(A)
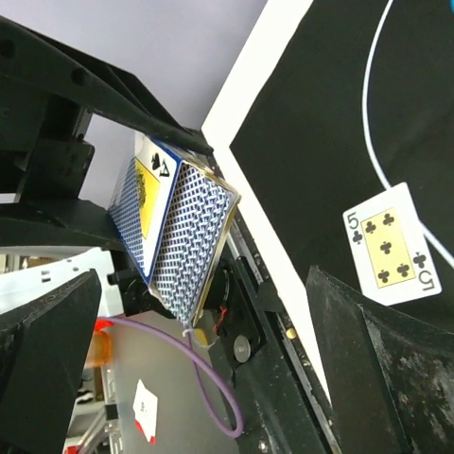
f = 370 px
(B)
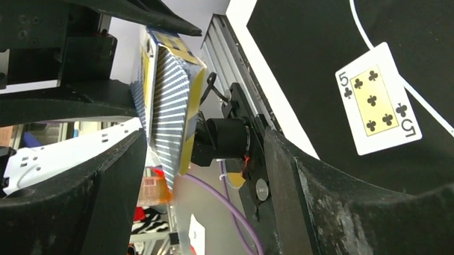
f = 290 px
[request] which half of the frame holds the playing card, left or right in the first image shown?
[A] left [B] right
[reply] [B]
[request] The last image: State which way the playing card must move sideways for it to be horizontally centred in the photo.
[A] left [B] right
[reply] [A]
